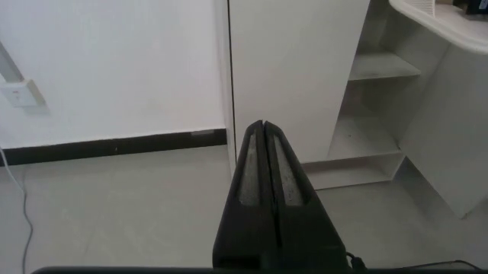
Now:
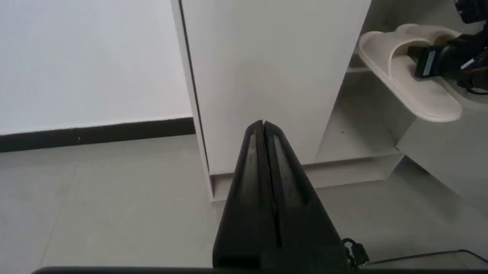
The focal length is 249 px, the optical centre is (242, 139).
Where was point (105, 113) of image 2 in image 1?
[142, 125]
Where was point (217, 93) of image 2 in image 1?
[253, 94]
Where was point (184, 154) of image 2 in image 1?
[210, 161]
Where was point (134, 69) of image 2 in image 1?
[172, 86]
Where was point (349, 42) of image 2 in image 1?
[352, 53]
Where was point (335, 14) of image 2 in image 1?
[341, 32]
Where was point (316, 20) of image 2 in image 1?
[328, 37]
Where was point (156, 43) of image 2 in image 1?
[193, 64]
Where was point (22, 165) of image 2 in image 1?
[66, 172]
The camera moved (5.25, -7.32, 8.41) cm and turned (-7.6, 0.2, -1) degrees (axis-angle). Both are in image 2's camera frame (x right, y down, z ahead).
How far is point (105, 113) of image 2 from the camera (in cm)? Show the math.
Match in image 1: (142, 125)
Lens distortion: small
Without the rotation = (142, 125) rotated by (7.6, -0.2, 1) degrees = (140, 90)
Disparity in x = 140 - 105 = 35 px
Pixels from centre = 140 - 242 = -102 px
Depth = (focal length × move right - pixels from centre × move ahead) / disparity = (249 × 5.25 - (-102) × 8.41) / 35 = (1307.25 - (-857.82)) / 35 = 2165.07 / 35 = 61.9 cm
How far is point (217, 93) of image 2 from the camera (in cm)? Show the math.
Match in image 1: (253, 94)
Lens distortion: small
Without the rotation = (253, 94) rotated by (7.6, -0.2, 1) degrees = (254, 59)
Disparity in x = 254 - 217 = 37 px
Pixels from centre = 254 - 242 = 12 px
Depth = (focal length × move right - pixels from centre × move ahead) / disparity = (249 × 5.25 - 12 × 8.41) / 37 = (1307.25 - 100.92) / 37 = 1206.33 / 37 = 32.6 cm
